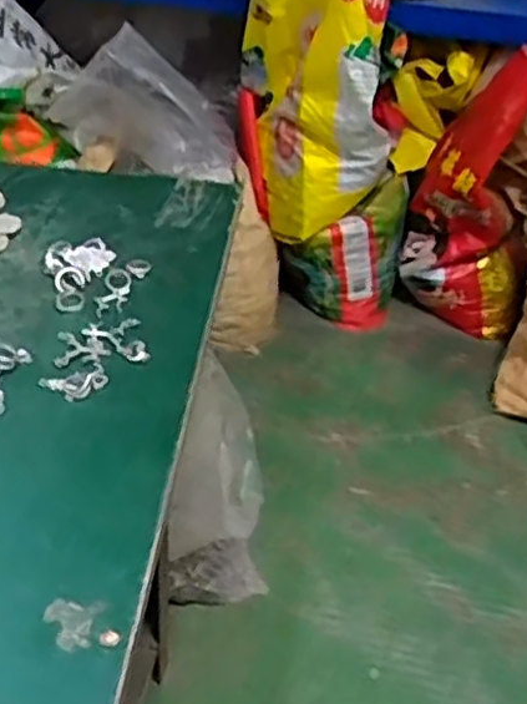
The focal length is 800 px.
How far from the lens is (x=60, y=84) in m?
1.663

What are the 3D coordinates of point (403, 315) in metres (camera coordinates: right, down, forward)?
(0.303, -0.077, 1.785)

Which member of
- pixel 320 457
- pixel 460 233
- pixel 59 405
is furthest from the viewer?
pixel 460 233

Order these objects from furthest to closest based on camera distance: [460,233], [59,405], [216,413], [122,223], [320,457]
[460,233]
[320,457]
[216,413]
[122,223]
[59,405]

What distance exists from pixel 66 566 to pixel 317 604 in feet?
2.750

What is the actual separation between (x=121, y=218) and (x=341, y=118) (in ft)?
2.959

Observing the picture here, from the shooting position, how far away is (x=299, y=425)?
1.547 m

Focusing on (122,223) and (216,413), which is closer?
(122,223)

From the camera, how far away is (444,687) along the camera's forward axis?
1.172 meters

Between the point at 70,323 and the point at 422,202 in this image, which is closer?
the point at 70,323

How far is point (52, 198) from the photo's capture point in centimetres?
75.0

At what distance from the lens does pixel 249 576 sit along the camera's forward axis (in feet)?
4.147

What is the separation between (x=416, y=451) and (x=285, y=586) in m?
0.378

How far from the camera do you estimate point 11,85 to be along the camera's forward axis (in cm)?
159.6

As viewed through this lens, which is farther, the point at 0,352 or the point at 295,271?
the point at 295,271

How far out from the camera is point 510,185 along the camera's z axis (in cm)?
169.3

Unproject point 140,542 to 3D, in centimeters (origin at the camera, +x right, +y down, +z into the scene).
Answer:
(-7.7, 11.9, 48.7)

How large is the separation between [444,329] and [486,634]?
0.727 meters

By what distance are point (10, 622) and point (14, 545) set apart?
5.4 centimetres

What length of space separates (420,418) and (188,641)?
0.683 metres

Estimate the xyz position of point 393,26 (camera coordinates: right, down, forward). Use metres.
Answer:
(0.256, -0.648, 1.658)

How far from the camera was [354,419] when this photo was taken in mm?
1597

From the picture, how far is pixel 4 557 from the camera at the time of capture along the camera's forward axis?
478mm
